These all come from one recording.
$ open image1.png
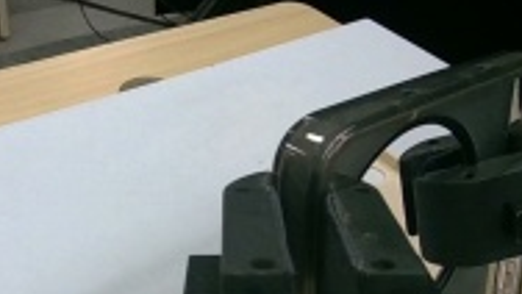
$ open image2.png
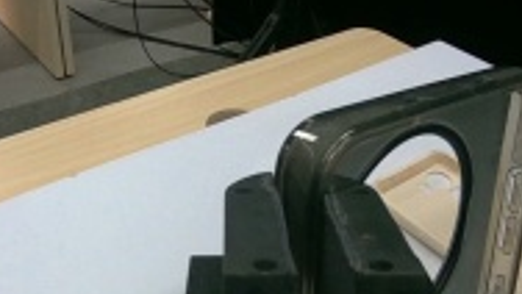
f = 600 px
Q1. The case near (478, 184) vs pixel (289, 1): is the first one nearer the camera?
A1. Yes

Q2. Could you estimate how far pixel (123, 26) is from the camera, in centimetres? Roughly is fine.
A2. 213

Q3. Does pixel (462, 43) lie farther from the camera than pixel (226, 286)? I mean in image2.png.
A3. Yes

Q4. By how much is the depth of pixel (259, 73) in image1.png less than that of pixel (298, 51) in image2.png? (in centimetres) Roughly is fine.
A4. 13

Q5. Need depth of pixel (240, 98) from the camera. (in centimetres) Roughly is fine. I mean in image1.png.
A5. 47

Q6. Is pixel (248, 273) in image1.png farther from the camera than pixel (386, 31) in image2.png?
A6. No

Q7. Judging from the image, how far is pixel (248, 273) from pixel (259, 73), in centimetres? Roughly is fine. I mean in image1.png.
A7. 43

